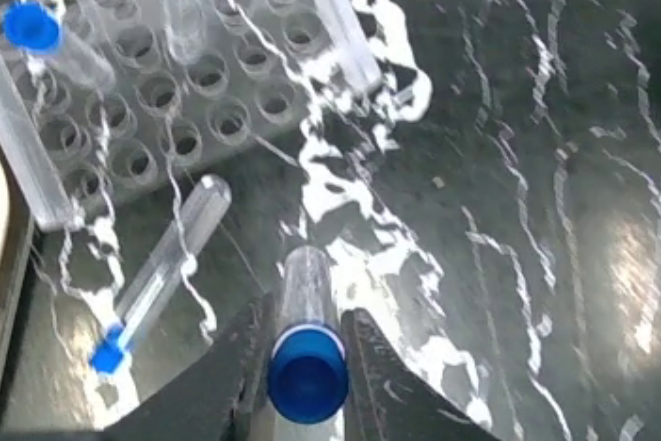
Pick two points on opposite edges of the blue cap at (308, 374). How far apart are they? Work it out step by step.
Real span ≈ 1.6 cm
Opposite edges: (308, 326), (308, 423)
Span in the image = 423 − 326 = 97 px
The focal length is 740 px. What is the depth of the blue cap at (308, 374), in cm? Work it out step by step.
Depth = focal length × real span ÷ span in the image = 740 × 1.6 ÷ 97 = 12.2 cm
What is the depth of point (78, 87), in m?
0.28
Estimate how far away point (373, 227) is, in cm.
30.2
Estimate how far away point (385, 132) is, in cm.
30.1
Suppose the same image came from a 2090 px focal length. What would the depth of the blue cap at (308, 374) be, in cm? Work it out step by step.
Depth = focal length × real span ÷ span in the image = 2090 × 1.6 ÷ 97 = 34.5 cm
